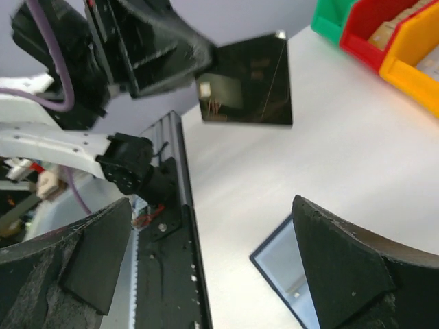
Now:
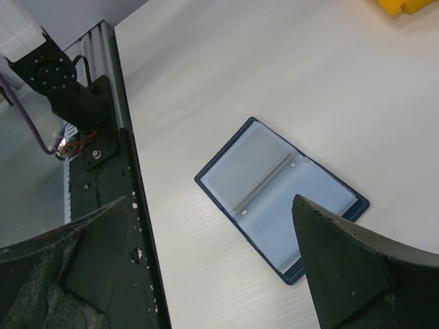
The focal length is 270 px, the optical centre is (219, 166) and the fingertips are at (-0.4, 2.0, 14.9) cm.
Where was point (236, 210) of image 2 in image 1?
[288, 291]
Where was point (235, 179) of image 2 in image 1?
[288, 261]
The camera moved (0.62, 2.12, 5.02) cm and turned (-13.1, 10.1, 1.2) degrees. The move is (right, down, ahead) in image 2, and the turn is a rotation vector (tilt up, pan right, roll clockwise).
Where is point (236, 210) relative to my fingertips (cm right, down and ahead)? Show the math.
Same point in image 1: (288, 291)
Lens distortion: small
Corrected for the turn = (288, 291) rotated by (13.1, -10.1, -1.2) degrees = (237, 219)
Disparity in y = 219 - 210 = 9 px, too small to triangulate
Estimated depth ≈ 28.0 cm
Right of the camera = (x - centre x) · depth / focal length = (236 - 219) · 28.0 / 270 = 1.8 cm
Down from the camera = (y - centre y) · depth / focal length = (210 - 166) · 28.0 / 270 = 4.6 cm
From the fingertips = (right, down, depth) - fingertips = (1.8, 4.6, 28.0) - (-0.4, 2.0, 14.9) = (2.2, 2.6, 13.1) cm
Would closing now pinch that exact spot? no
